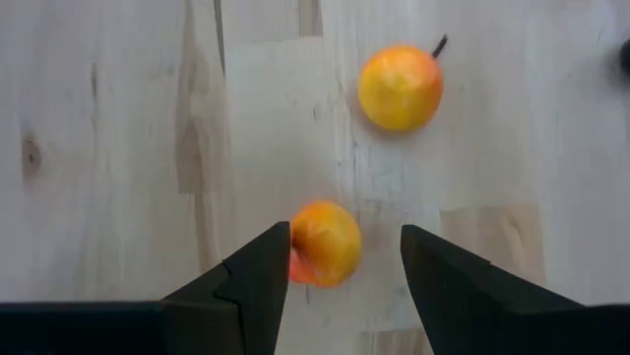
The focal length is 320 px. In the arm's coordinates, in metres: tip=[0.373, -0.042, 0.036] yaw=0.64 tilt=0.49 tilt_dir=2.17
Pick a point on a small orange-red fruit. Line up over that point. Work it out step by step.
Small orange-red fruit: at (325, 243)
Going straight down, the gripper lands at: (346, 236)
Gap right in the image ~ -0.008 m
Gap up in the image ~ -0.002 m
Image right, in the arm's axes = (cos(yaw), sin(yaw)) = (cos(0.64), sin(0.64)) = (0.802, 0.597)
Image up, in the arm's axes = (-sin(yaw), cos(yaw)) = (-0.597, 0.802)
Move = gap right * image right + gap up * image up = -0.008 * (0.802, 0.597) + (-0.002) * (-0.597, 0.802) = (-0.005, -0.006) m
New position = tip + move = (0.373, -0.042) + (-0.005, -0.006) = (0.368, -0.048) m
Distance to move = sqrt((-0.005)**2 + (-0.006)**2) = 0.008 m
Lined up already (within 0.02 m)? 0.008 < 0.02, so yes
